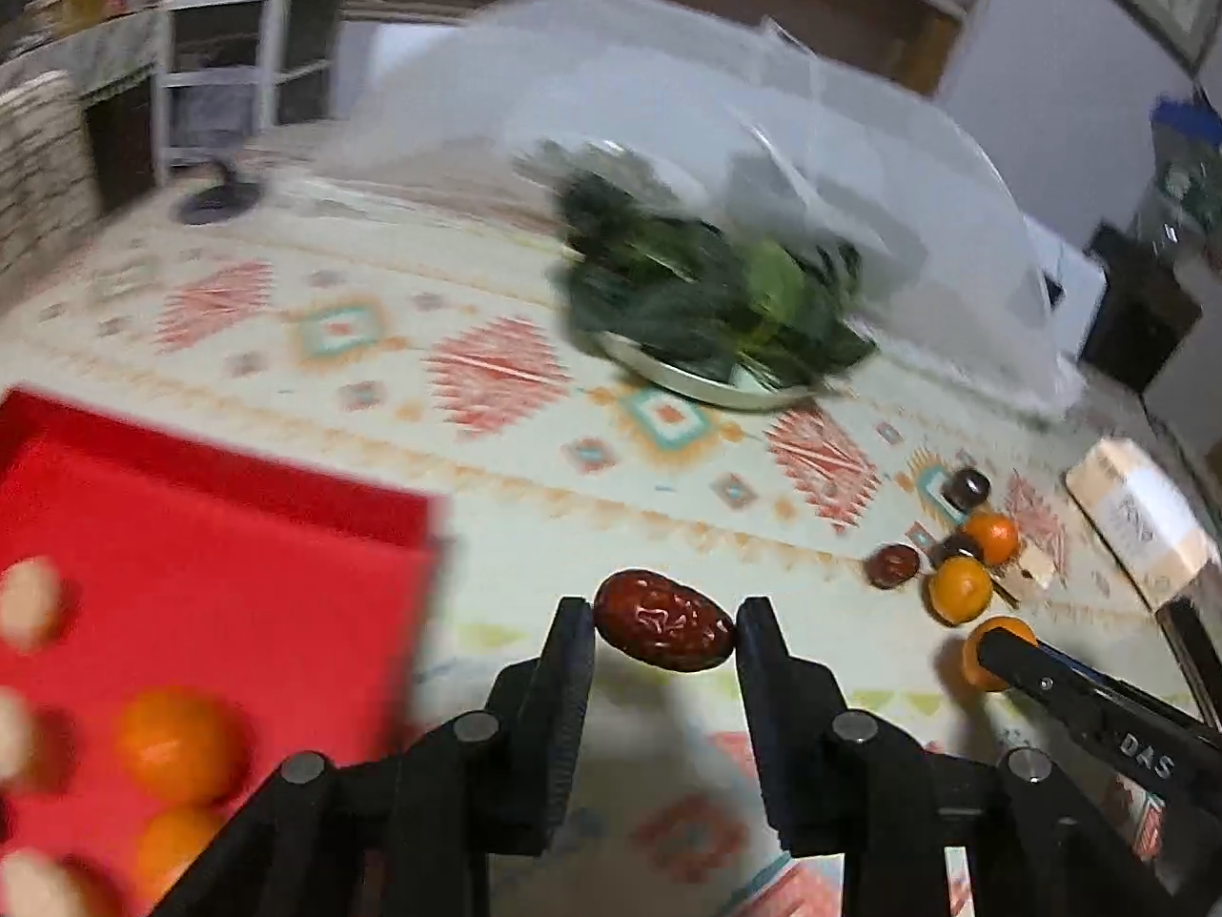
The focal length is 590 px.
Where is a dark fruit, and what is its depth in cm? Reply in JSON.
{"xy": [661, 622], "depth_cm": 11.7}
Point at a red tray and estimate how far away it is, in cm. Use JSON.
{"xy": [259, 583], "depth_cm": 16.7}
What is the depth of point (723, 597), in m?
0.234
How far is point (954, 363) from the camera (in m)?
0.441
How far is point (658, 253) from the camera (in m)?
0.314
